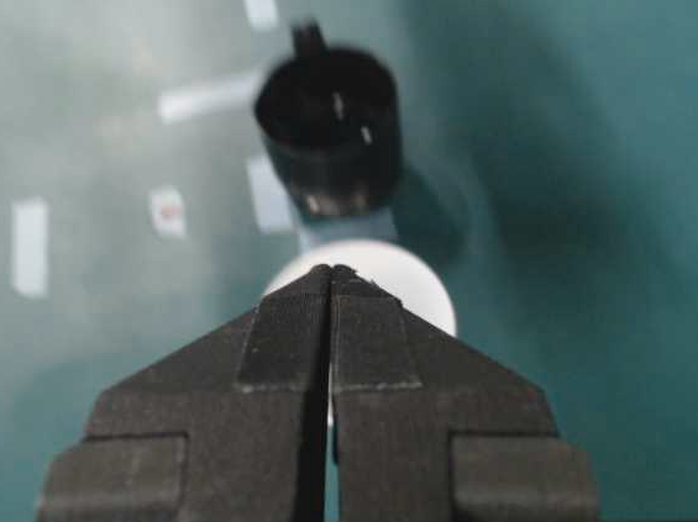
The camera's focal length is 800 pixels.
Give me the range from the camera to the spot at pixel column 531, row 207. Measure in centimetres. 40.9 centimetres.
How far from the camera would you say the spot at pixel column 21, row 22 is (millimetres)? 518 millimetres.
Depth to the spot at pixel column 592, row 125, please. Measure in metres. 0.429 metres.
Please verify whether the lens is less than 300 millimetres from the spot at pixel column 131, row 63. No.
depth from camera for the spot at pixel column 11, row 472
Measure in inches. 14.8 inches.
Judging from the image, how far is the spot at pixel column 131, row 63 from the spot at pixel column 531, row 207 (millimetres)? 257 millimetres.
